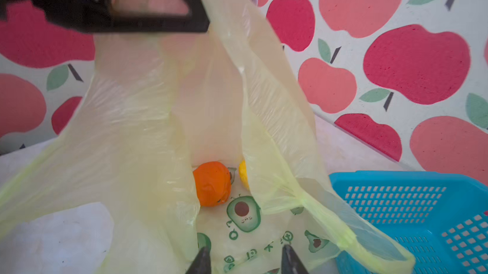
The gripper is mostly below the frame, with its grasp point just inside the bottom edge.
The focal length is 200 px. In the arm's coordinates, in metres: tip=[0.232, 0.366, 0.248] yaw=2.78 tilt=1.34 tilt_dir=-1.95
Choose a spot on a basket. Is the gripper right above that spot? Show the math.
Basket: pixel (388, 178)
Going straight down, the gripper lands: below the image
Error right in the image: about 0.235 m
Error up in the image: about 0.159 m
Image right, in the arm's axes = (cos(yaw), sin(yaw)) = (cos(2.78), sin(2.78)) = (-0.935, 0.354)
Image up, in the arm's axes = (-sin(yaw), cos(yaw)) = (-0.354, -0.935)
Move = error right * image right + error up * image up = 0.235 * (-0.935, 0.354) + 0.159 * (-0.354, -0.935) = (-0.276, -0.065) m
Target = tip + move = (0.232, 0.366) + (-0.276, -0.065) = (-0.044, 0.301) m
Distance to move = sqrt((-0.276)^2 + (-0.065)^2) = 0.284 m
Lined up (within 0.02 m)? 0.284 >= 0.02, so no
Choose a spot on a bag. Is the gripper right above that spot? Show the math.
Bag: pixel (130, 134)
Going straight down, the gripper lands: below the image
Error right in the image: about -0.096 m
Error up in the image: about 0.095 m
Image right, in the arm's axes = (cos(yaw), sin(yaw)) = (cos(2.78), sin(2.78)) = (-0.935, 0.354)
Image up, in the arm's axes = (-sin(yaw), cos(yaw)) = (-0.354, -0.935)
Move = error right * image right + error up * image up = -0.096 * (-0.935, 0.354) + 0.095 * (-0.354, -0.935) = (0.056, -0.123) m
Target = tip + move = (0.232, 0.366) + (0.056, -0.123) = (0.288, 0.243) m
Distance to move = sqrt(0.056^2 + (-0.123)^2) = 0.135 m
Lined up (within 0.02 m)? 0.135 >= 0.02, so no
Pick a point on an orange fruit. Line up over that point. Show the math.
Orange fruit: pixel (212, 182)
Going straight down, the gripper lands: below the image
Error right in the image: about -0.041 m
Error up in the image: about 0.175 m
Image right, in the arm's axes = (cos(yaw), sin(yaw)) = (cos(2.78), sin(2.78)) = (-0.935, 0.354)
Image up, in the arm's axes = (-sin(yaw), cos(yaw)) = (-0.354, -0.935)
Move = error right * image right + error up * image up = -0.041 * (-0.935, 0.354) + 0.175 * (-0.354, -0.935) = (-0.024, -0.178) m
Target = tip + move = (0.232, 0.366) + (-0.024, -0.178) = (0.208, 0.188) m
Distance to move = sqrt((-0.024)^2 + (-0.178)^2) = 0.180 m
Lined up before the move (within 0.02 m)? 0.180 >= 0.02, so no
